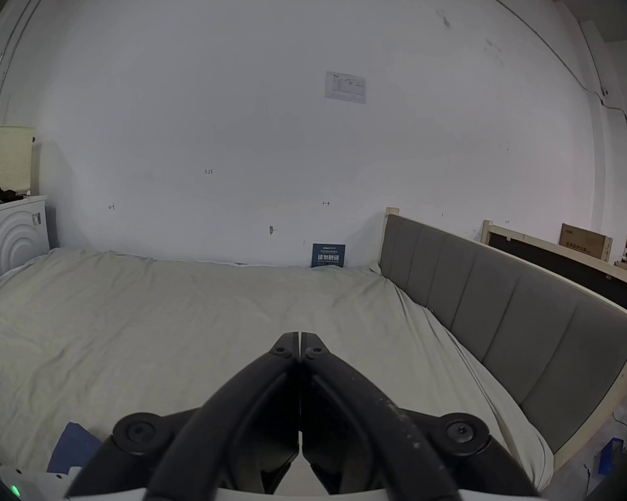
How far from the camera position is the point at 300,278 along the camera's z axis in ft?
3.38

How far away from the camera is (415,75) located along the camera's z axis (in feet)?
3.32

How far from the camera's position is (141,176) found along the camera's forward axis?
98.7cm

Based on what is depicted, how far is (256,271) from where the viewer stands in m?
1.08

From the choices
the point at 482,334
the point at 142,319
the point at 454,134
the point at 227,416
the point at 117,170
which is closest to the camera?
the point at 227,416

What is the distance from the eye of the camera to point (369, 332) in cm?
64.7

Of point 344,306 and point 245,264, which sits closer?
point 344,306

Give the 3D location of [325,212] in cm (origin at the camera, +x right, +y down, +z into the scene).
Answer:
(6.2, -19.5, 118.1)

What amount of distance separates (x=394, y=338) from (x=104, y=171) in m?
1.65

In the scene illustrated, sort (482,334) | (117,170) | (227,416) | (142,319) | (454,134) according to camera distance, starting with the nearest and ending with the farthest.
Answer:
(227,416), (482,334), (142,319), (117,170), (454,134)

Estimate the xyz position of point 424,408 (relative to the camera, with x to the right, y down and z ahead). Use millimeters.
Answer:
(233, 334, 378)

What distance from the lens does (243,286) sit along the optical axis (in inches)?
35.12

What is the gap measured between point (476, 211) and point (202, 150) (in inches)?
67.12

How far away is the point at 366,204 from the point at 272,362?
1190 mm

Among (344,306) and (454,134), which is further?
(454,134)

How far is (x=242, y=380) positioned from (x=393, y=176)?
127.4cm

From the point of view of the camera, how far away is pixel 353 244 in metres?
1.25

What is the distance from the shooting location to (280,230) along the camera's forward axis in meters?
1.18

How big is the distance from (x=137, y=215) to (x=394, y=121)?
1.53m

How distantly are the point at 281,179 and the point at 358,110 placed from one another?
0.55 metres

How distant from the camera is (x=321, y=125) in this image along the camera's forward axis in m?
1.05

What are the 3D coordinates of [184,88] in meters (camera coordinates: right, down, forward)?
(-0.675, -0.844, 0.887)

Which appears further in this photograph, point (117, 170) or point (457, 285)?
point (117, 170)
